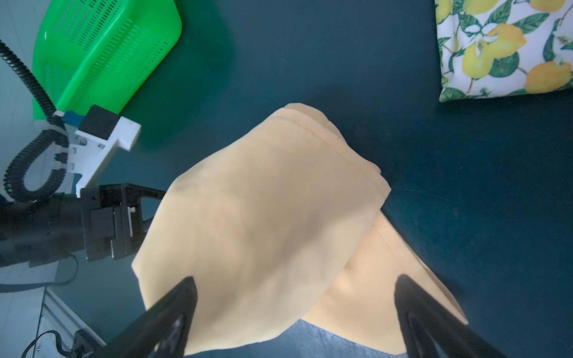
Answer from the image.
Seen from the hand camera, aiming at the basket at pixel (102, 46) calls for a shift up.
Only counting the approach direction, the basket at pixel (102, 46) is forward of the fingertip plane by 30 centimetres.
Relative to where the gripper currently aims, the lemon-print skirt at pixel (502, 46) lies 16 centimetres right and 10 centimetres up.
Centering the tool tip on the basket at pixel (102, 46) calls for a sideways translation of 29 centimetres left.
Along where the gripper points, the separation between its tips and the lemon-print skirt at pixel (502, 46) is 11 centimetres.
